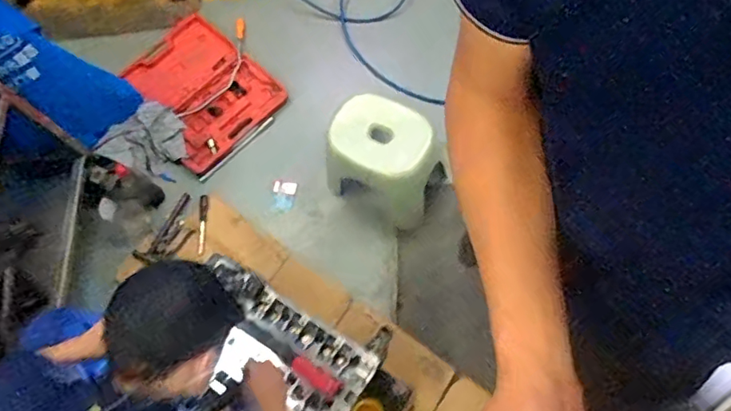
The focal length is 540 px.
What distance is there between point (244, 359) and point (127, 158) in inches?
35.06

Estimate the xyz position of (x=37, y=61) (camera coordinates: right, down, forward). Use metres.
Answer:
(-0.842, -0.369, 1.403)

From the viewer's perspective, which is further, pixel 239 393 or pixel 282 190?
pixel 282 190

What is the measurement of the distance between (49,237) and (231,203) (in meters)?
0.504

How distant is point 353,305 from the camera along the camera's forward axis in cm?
153.5

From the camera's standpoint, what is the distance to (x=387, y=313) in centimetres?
154.1

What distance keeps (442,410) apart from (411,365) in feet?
0.458

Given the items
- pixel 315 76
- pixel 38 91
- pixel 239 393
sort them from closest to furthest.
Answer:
pixel 239 393 → pixel 38 91 → pixel 315 76

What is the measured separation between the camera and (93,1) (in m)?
2.120

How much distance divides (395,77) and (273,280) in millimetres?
877

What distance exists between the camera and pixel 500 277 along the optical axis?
43.2 centimetres

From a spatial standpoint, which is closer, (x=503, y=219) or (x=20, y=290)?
(x=503, y=219)

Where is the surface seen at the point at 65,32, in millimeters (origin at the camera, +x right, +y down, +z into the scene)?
(-1070, -620, 1950)

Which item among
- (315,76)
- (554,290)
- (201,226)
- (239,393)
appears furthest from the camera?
(315,76)

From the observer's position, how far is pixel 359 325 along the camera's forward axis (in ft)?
4.980

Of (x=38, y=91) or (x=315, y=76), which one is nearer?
(x=38, y=91)

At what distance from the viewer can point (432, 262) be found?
1.607m

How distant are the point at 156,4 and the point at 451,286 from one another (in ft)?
5.152

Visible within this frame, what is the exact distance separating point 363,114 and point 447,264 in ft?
1.675

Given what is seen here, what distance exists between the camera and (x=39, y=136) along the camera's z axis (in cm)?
147.6

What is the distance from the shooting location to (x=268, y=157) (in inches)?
71.45

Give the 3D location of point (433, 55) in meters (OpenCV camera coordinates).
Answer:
(0.243, -0.536, 1.907)

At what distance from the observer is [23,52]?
1.355m
